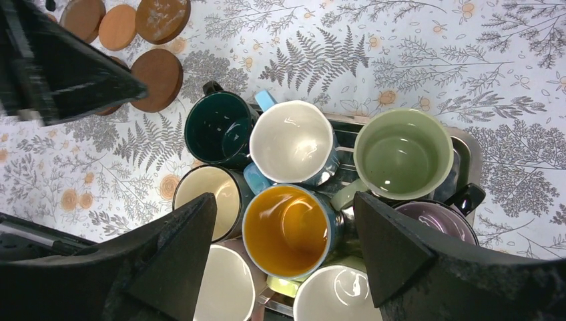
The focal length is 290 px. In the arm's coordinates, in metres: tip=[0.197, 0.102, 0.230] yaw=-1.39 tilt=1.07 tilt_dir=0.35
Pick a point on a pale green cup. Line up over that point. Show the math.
Pale green cup: pixel (402, 154)
Spot straight below the gripper: (325, 204)
Gap right in the image ≈ 0.075 m
Gap up in the image ≈ 0.062 m
Image right, in the arm's axes = (cos(yaw), sin(yaw)) = (cos(-1.39), sin(-1.39)) = (0.180, -0.984)
Image up, in the arm's axes = (-sin(yaw), cos(yaw)) = (0.984, 0.180)
Move = gap right * image right + gap up * image up = 0.075 * (0.180, -0.984) + 0.062 * (0.984, 0.180) = (0.075, -0.063) m
Goal = tip + move = (0.197, 0.102) + (0.075, -0.063) = (0.272, 0.039) m
Length of the move = sqrt(0.075^2 + (-0.063)^2) = 0.098 m
Already lined up (within 0.02 m)? 0.098 >= 0.02, so no
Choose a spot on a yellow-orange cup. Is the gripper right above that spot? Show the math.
Yellow-orange cup: pixel (294, 231)
Spot straight below the gripper: (325, 204)
Gap right in the image ≈ -0.050 m
Gap up in the image ≈ -0.027 m
Image right, in the arm's axes = (cos(yaw), sin(yaw)) = (cos(-1.39), sin(-1.39)) = (0.180, -0.984)
Image up, in the arm's axes = (-sin(yaw), cos(yaw)) = (0.984, 0.180)
Move = gap right * image right + gap up * image up = -0.050 * (0.180, -0.984) + (-0.027) * (0.984, 0.180) = (-0.036, 0.044) m
Goal = tip + move = (0.197, 0.102) + (-0.036, 0.044) = (0.161, 0.146) m
Length of the move = sqrt((-0.036)^2 + 0.044^2) = 0.057 m
Lined up (within 0.02 m)? 0.057 >= 0.02, so no
